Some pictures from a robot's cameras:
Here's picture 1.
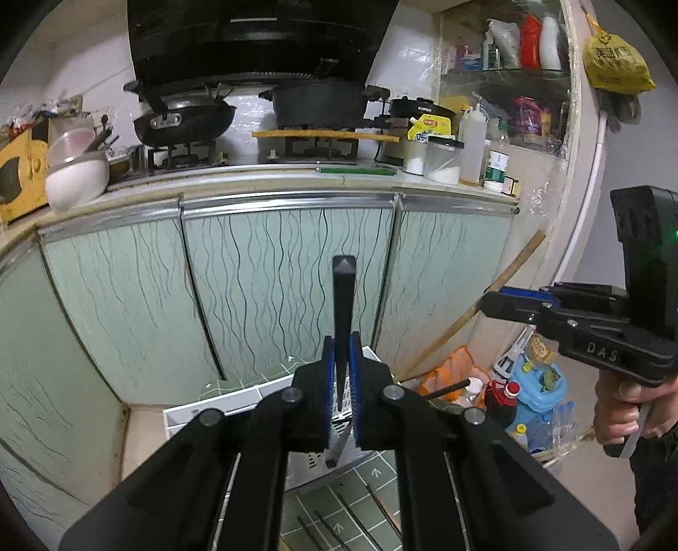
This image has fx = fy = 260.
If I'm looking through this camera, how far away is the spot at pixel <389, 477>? Seen from the camera, the spot at pixel <389, 477> lies at a depth of 12 in.
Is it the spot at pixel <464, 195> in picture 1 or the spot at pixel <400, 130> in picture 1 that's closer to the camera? From the camera's viewpoint, the closer of the spot at pixel <464, 195> in picture 1 and the spot at pixel <400, 130> in picture 1 is the spot at pixel <464, 195> in picture 1.
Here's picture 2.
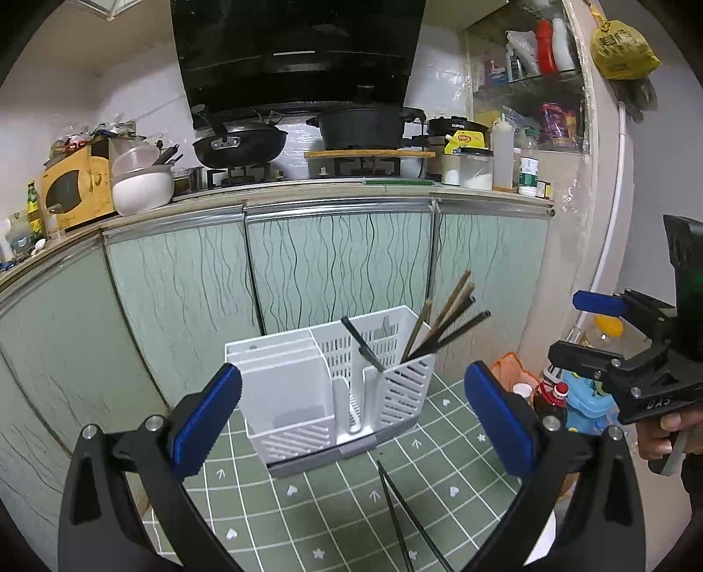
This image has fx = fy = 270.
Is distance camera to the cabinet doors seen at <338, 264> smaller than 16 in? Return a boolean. False
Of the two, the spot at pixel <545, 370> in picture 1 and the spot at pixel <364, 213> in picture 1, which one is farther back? Checking the spot at pixel <545, 370> in picture 1 against the spot at pixel <364, 213> in picture 1, the farther from the camera turns out to be the spot at pixel <545, 370> in picture 1.
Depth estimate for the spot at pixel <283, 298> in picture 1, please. Relative to the camera, the spot at pixel <283, 298> in picture 1 sits at a depth of 23 in.
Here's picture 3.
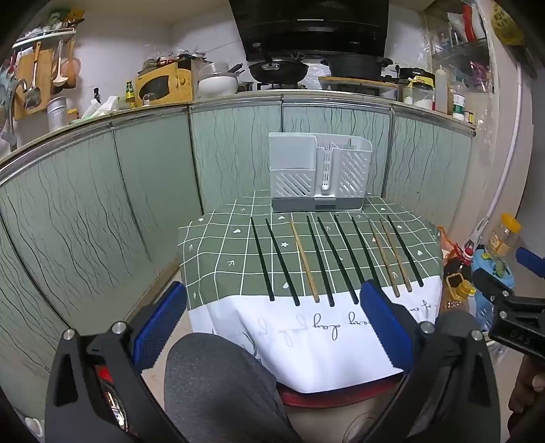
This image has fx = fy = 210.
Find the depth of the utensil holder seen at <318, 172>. The utensil holder seen at <318, 172> is at a depth of 18 in.
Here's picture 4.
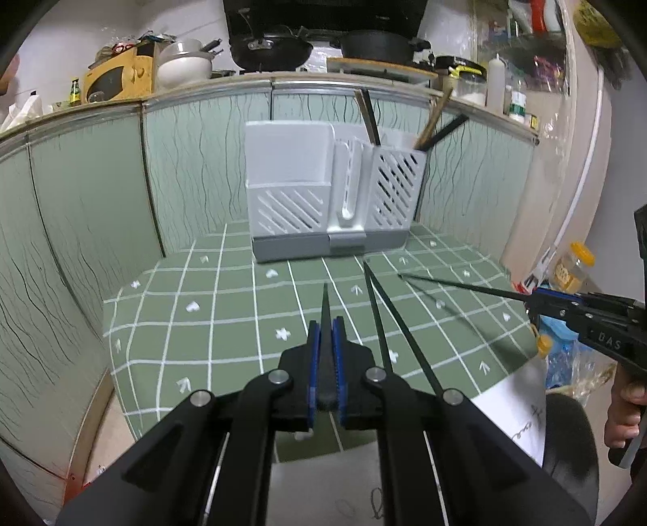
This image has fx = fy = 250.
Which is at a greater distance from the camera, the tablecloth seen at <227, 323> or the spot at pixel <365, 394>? In terms of distance to the camera, between the tablecloth seen at <227, 323> and the spot at pixel <365, 394> the larger belongs to the tablecloth seen at <227, 323>.
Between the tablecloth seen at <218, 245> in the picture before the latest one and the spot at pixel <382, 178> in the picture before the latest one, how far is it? The 3D distance between the spot at pixel <382, 178> in the picture before the latest one and the tablecloth seen at <218, 245> in the picture before the latest one comes to 29 in.
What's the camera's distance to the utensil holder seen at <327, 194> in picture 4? The utensil holder seen at <327, 194> in picture 4 lies at roughly 12 in from the camera.
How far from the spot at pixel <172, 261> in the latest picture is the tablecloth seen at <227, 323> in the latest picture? Going straight from the tablecloth seen at <227, 323> in the latest picture to the spot at pixel <172, 261> in the latest picture covers 6 in.
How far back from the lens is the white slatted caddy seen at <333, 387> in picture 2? Along the camera's viewing axis, the white slatted caddy seen at <333, 387> in picture 2 is 11 in out.
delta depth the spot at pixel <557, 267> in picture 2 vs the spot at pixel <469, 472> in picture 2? The depth gap between the spot at pixel <469, 472> in picture 2 and the farther spot at pixel <557, 267> in picture 2 is 15 in.
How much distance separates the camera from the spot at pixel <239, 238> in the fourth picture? From the lens, the spot at pixel <239, 238> in the fourth picture is about 15 in away.
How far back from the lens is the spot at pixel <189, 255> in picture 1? Relative to the camera, the spot at pixel <189, 255> in picture 1 sits at a depth of 19 in.
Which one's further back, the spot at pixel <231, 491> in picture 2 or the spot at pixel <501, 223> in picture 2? Of the spot at pixel <231, 491> in picture 2 and the spot at pixel <501, 223> in picture 2, the more distant from the viewpoint is the spot at pixel <501, 223> in picture 2.
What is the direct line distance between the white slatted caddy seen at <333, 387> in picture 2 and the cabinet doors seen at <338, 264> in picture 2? The segment joining the white slatted caddy seen at <333, 387> in picture 2 and the cabinet doors seen at <338, 264> in picture 2 has a length of 16 in.
